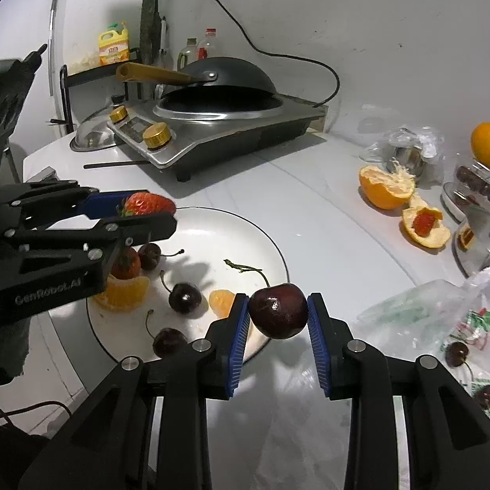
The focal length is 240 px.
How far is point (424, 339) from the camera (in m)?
0.152
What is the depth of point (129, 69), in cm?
21.7
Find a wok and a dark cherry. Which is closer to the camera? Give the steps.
Wok: pixel (238, 74), depth ≈ 43.5 cm
Dark cherry: pixel (278, 311), depth ≈ 10.5 cm
Depths: 10.5 < 43.5
Closer: dark cherry
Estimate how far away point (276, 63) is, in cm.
57.2
